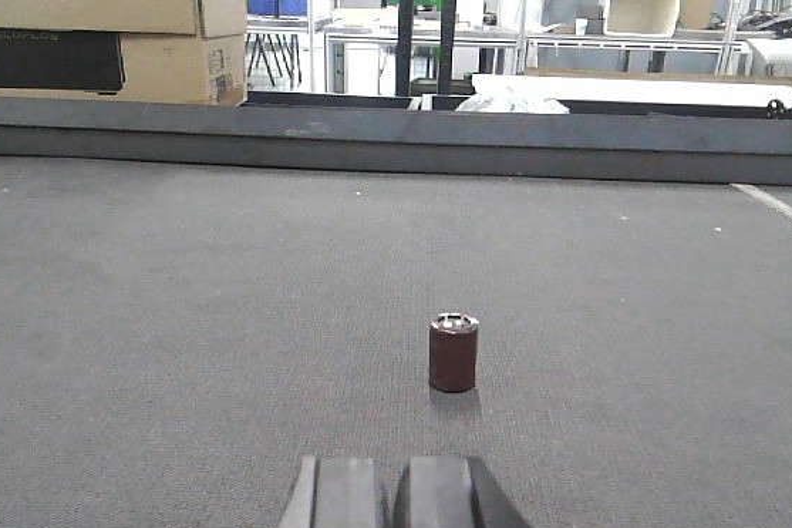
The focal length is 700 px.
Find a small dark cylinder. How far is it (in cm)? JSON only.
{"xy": [454, 353], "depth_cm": 41.7}
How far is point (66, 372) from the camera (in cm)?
44.8
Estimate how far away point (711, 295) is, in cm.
57.3
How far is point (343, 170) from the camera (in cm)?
93.1
